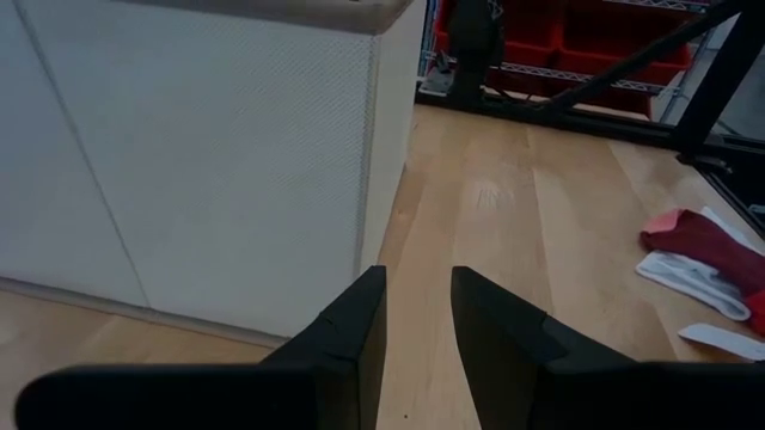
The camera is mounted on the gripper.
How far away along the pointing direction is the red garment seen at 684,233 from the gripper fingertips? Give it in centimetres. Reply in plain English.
The fingertips would draw even with the red garment seen at 684,233 after a forward move of 24.6 cm.
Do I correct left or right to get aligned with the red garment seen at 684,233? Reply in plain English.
The side of the gripper that the red garment seen at 684,233 is on is the right.
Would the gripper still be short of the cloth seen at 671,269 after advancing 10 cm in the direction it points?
Yes
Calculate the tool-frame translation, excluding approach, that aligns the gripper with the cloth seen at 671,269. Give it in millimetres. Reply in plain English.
To center the cloth seen at 671,269 on the tool axis, the gripper moves 246 mm to the right and 105 mm down.
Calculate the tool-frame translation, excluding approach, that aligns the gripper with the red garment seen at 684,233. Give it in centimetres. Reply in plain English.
The sideways and vertical offset from the gripper's axis to the red garment seen at 684,233 is 27.6 cm to the right and 8.3 cm down.
